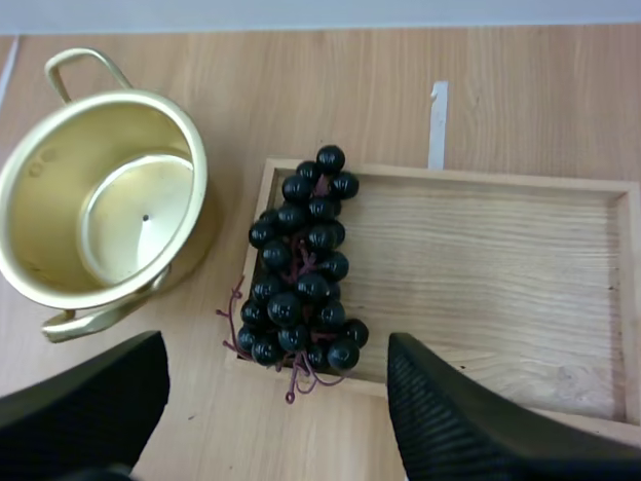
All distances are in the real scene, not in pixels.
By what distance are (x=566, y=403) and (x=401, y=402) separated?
0.670 feet

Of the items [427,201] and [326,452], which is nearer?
[326,452]

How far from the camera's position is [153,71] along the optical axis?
15.44 inches

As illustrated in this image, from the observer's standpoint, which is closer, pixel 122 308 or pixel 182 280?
pixel 122 308

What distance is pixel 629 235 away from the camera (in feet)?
0.833

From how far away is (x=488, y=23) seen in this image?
0.337m

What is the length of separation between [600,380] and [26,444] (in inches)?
11.47

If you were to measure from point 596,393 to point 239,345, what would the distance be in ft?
0.749

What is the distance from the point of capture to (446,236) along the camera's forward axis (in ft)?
0.939

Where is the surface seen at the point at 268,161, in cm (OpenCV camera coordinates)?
(-4.1, -6.1, 31.2)

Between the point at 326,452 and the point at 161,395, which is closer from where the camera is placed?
the point at 161,395

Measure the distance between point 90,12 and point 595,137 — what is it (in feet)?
1.547

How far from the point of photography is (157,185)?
34.6 cm

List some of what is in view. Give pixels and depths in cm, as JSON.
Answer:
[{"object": "tray", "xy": [483, 281], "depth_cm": 27.4}, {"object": "grapes", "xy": [304, 270], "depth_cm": 26.2}, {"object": "pot", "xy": [51, 197], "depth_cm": 31.8}]

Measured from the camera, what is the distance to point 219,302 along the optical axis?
1.023ft

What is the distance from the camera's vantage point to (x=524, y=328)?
0.261m

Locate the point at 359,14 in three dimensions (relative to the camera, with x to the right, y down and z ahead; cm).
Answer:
(3.4, -20.0, 35.0)

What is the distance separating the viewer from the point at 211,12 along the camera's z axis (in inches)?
14.66
